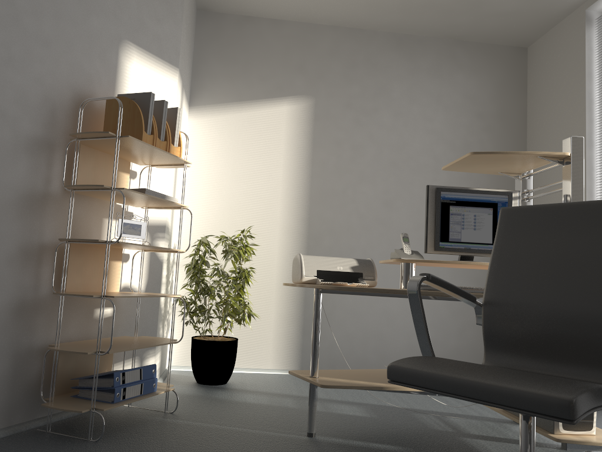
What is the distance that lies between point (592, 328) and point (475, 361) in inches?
123

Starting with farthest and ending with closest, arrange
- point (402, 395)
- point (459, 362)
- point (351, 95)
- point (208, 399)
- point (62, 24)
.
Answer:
point (351, 95) > point (402, 395) > point (208, 399) > point (62, 24) > point (459, 362)

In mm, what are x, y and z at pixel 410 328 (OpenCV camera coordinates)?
(924, 865, 4395)

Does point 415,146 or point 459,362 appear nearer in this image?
point 459,362

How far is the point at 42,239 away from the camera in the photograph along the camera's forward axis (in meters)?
2.49

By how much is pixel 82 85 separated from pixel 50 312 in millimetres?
1170

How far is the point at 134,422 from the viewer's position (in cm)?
260

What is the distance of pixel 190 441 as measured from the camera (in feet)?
7.71

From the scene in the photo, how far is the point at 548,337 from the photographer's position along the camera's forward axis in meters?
1.58

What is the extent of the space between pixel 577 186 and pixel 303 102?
2.44 m

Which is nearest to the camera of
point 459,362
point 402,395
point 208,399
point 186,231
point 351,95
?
point 459,362

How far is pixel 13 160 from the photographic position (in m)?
2.34

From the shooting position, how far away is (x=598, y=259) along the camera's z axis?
1544 mm

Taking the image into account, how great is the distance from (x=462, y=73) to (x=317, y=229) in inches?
76.4

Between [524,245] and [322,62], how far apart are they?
10.5 feet

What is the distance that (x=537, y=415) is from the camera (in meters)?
1.11

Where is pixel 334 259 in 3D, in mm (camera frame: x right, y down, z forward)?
(178, 182, 2799)

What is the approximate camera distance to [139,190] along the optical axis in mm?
2651

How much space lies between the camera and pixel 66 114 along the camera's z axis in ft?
8.61

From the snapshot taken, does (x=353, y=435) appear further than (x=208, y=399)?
No

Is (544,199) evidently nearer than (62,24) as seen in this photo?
No

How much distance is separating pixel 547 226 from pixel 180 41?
2.78 metres

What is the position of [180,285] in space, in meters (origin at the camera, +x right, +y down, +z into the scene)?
(-0.97, 0.48, 4.20)
